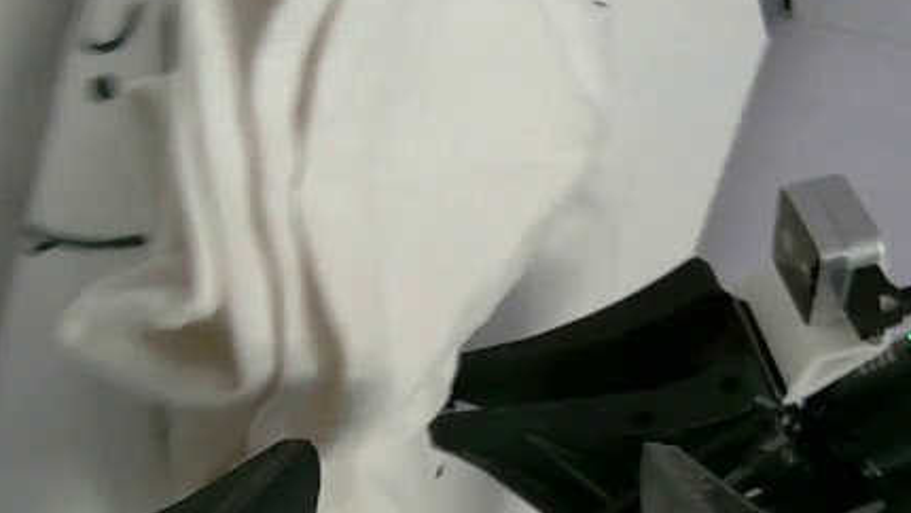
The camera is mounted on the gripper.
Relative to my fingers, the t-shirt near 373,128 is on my left.
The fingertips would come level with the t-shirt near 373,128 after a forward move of 6 cm.
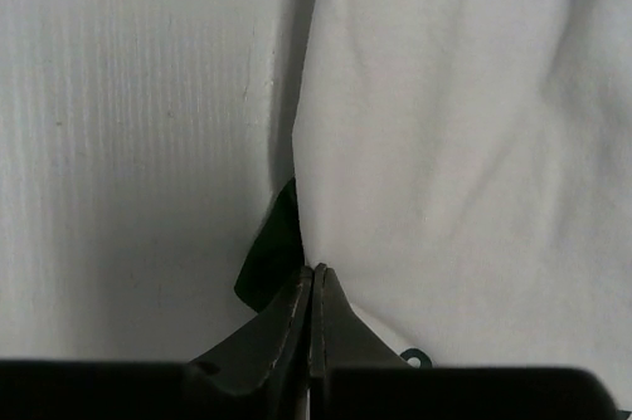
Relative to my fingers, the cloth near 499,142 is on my right.
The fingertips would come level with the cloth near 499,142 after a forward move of 5 cm.
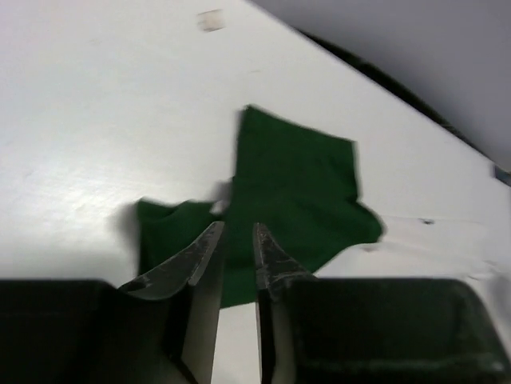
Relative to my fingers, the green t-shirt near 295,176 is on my right.
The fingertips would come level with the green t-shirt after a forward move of 16 cm.
